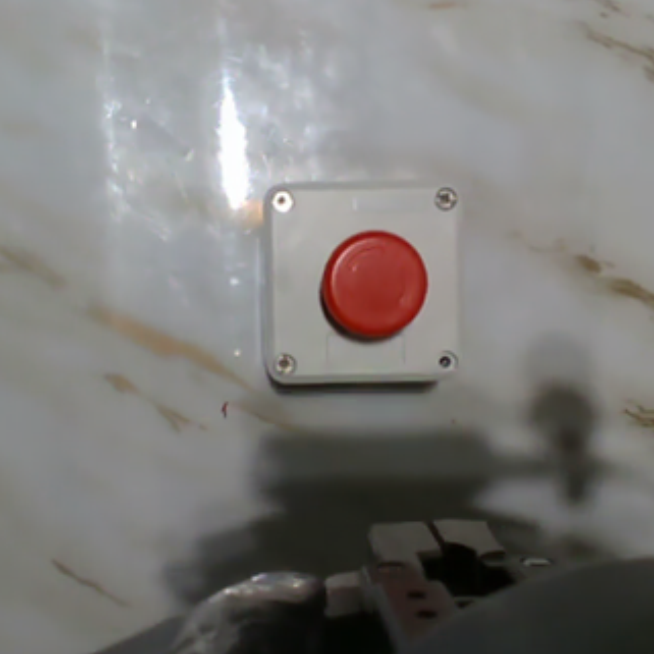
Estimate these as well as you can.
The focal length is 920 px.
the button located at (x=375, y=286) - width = 3.4 cm
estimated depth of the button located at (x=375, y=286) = 30.4 cm
